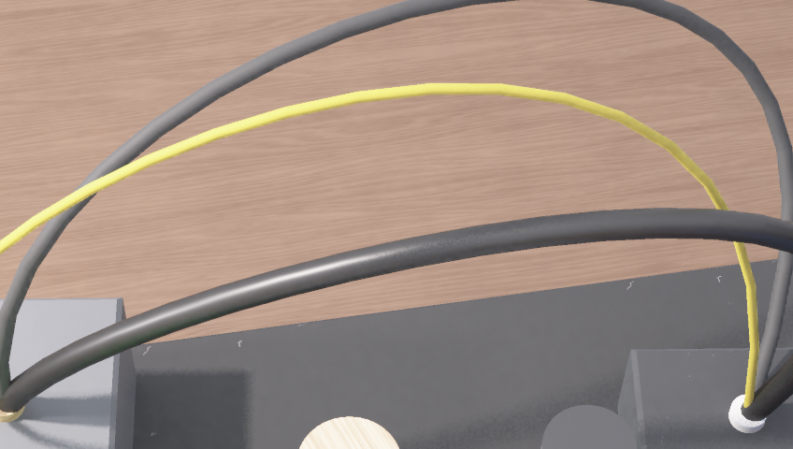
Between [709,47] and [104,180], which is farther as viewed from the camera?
[709,47]

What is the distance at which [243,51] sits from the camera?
6.031 feet

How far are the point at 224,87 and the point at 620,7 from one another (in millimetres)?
1232

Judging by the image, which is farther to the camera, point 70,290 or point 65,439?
point 70,290

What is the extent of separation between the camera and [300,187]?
1.759 m

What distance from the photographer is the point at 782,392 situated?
779 millimetres

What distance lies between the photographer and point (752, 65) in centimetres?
77.7

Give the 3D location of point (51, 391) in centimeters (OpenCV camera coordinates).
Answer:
(-13.0, 6.3, 78.2)

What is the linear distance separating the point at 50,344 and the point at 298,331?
124mm

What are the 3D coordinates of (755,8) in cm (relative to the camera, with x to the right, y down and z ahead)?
(32.6, -19.6, 187.8)

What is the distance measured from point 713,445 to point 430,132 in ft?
3.337

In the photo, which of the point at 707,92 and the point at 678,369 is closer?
the point at 678,369

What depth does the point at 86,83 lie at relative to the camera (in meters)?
1.815

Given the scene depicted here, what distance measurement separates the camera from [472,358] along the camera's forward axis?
872 mm

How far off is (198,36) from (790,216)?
3.637 feet

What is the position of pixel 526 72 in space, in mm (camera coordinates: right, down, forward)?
(116, -135, 1833)

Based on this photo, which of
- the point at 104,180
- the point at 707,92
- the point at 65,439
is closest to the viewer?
the point at 104,180

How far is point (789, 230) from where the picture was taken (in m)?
0.691

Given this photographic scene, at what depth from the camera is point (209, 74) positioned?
1.824 metres

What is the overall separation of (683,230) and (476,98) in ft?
3.751

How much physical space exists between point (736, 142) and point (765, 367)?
3.326ft

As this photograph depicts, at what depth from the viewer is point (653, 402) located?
2.639 feet

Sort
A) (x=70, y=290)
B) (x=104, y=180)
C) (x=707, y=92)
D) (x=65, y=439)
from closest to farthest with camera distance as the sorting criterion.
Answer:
(x=104, y=180)
(x=65, y=439)
(x=70, y=290)
(x=707, y=92)
